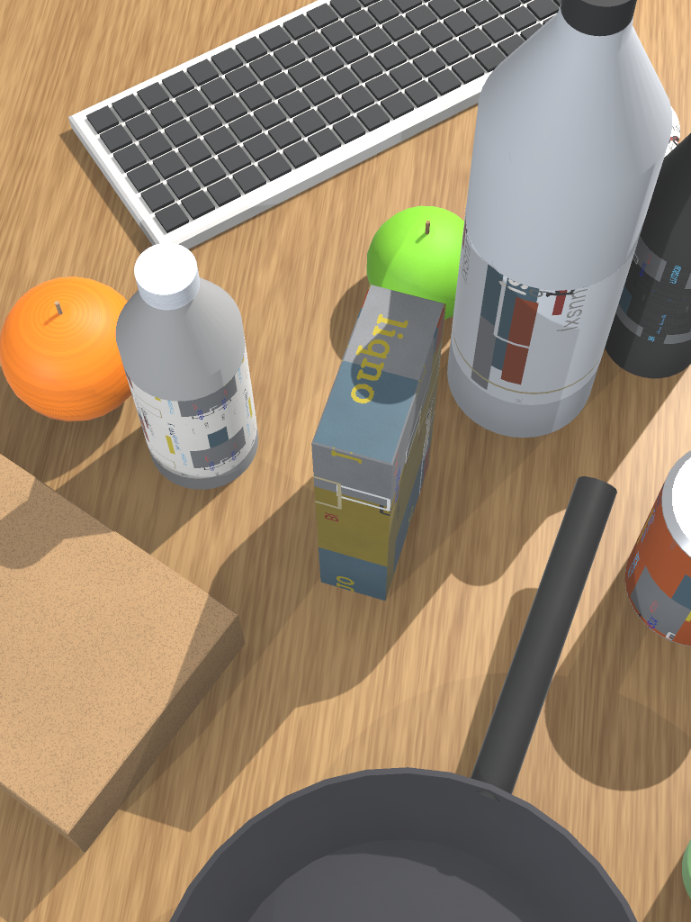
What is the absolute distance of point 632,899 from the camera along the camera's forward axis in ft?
2.21

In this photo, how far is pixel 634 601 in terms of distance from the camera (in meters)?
0.73

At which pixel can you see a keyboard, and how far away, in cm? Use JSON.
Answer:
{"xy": [294, 105], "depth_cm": 88.6}

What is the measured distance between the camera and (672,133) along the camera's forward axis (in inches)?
29.50

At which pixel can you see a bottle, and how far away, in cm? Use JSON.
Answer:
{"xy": [188, 371], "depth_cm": 66.6}

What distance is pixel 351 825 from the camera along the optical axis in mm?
675

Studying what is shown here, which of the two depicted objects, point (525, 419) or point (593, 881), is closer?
point (593, 881)

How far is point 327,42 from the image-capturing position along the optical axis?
91.5cm

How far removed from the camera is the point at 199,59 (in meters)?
0.91

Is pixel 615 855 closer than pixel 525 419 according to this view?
Yes

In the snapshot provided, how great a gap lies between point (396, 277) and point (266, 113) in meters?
0.18

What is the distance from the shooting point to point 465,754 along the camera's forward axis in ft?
2.32

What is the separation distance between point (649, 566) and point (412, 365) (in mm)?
178

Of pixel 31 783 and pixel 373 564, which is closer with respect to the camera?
pixel 31 783

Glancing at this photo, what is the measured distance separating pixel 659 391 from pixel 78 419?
34.6cm

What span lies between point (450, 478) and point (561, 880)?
23.7cm

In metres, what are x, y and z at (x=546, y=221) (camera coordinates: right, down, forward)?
(0.092, -0.109, 0.608)

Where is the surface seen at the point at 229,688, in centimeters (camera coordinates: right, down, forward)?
(-6.3, 12.3, 72.5)

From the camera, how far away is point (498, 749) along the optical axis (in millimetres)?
661
